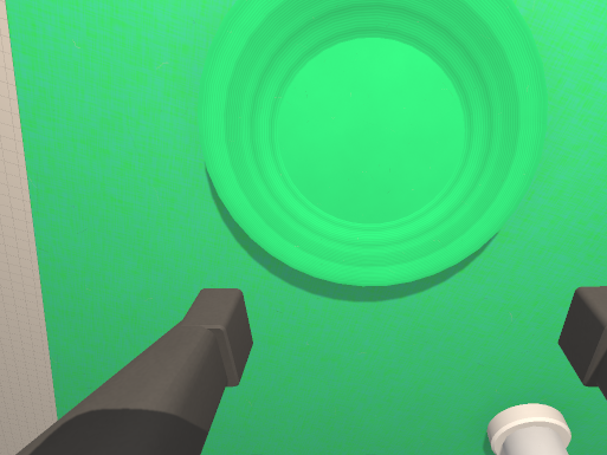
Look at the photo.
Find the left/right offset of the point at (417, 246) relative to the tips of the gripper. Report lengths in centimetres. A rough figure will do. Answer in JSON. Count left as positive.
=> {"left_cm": -3}
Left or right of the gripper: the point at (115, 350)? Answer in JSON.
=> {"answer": "left"}
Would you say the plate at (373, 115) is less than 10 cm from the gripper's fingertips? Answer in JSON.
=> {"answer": false}
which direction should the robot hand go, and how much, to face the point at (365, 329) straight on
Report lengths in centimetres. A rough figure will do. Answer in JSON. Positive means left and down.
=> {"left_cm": 1, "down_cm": 20}
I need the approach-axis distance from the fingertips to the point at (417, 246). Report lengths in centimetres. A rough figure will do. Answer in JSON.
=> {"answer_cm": 20}
